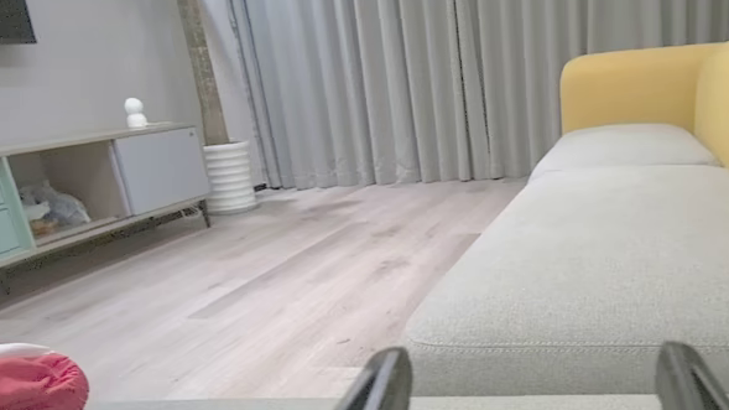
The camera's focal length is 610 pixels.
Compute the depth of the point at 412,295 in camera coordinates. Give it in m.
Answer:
1.84 m
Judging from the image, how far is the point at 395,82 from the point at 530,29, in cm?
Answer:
86 cm
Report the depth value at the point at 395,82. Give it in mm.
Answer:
3907 mm
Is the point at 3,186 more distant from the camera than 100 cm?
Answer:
yes
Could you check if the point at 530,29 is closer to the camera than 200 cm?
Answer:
no
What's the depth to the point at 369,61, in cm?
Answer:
395 cm
